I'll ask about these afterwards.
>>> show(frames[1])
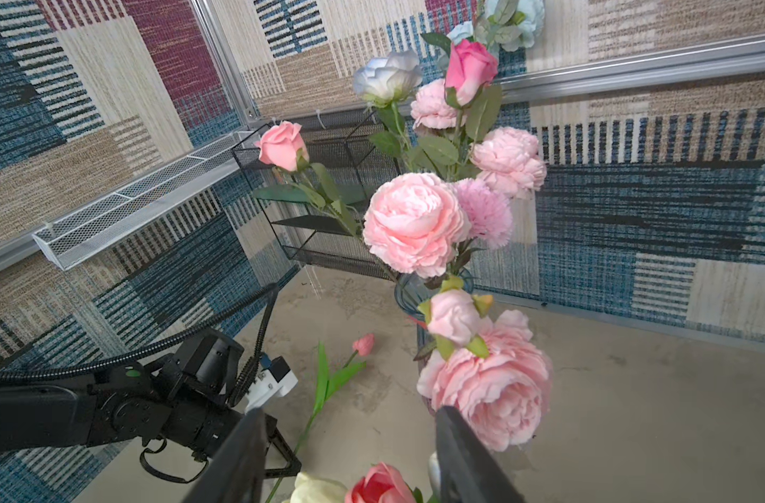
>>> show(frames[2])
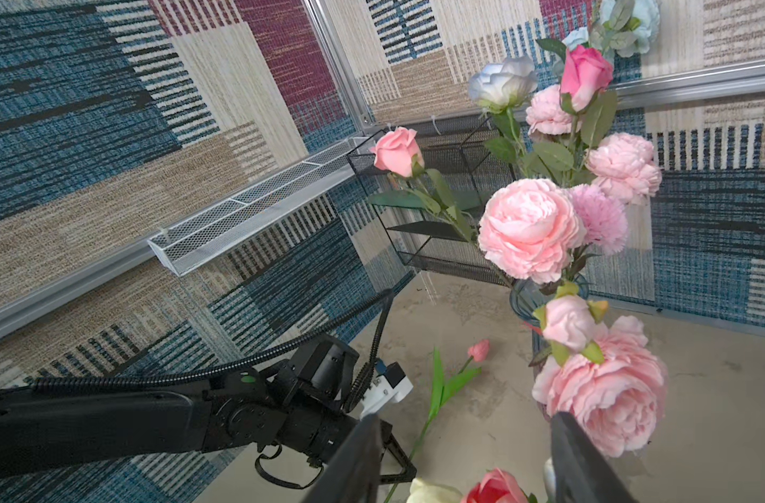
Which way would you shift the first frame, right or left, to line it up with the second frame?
right
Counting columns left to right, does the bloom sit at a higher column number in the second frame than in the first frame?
yes
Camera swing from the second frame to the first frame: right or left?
right
